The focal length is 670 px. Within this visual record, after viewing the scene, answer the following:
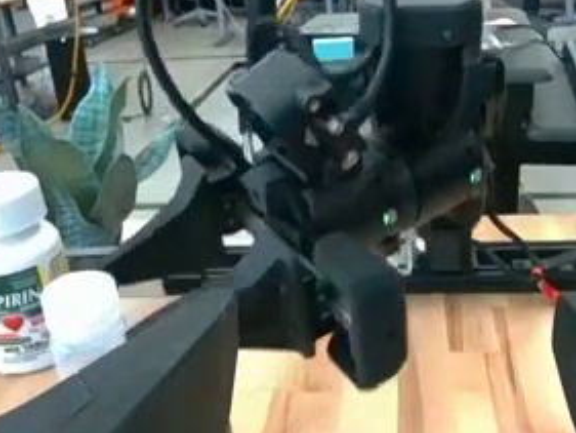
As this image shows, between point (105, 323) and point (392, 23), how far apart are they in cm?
18.8

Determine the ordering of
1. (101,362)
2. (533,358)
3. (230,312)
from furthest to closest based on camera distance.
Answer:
(533,358), (230,312), (101,362)

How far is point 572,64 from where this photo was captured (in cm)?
109.3

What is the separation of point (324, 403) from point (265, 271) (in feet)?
0.876

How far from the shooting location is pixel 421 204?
13.54 inches

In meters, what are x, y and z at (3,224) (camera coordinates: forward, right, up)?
(0.317, -0.131, -0.004)

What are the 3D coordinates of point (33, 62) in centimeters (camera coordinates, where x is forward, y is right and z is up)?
(414.1, -153.9, 93.8)

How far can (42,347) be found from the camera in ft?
1.124

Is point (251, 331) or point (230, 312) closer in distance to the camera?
point (230, 312)

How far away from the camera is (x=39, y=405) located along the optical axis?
0.070m

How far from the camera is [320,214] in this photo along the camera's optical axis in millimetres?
303

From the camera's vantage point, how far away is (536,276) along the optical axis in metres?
0.621

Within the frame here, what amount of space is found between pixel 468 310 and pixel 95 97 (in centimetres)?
38.8

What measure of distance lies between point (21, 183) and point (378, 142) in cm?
17.5

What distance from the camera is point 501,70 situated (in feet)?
1.284

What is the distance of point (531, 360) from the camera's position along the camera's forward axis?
1.769 feet

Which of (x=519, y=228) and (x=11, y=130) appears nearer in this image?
(x=11, y=130)

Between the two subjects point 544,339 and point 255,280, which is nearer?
point 255,280

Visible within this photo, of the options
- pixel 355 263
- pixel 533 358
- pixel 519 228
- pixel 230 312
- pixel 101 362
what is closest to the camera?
pixel 101 362

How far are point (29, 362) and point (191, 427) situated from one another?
28.7 centimetres

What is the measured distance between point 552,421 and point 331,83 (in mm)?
325

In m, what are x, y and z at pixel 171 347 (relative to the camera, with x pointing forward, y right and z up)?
(0.084, -0.014, -0.016)

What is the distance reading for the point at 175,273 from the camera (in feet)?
1.170
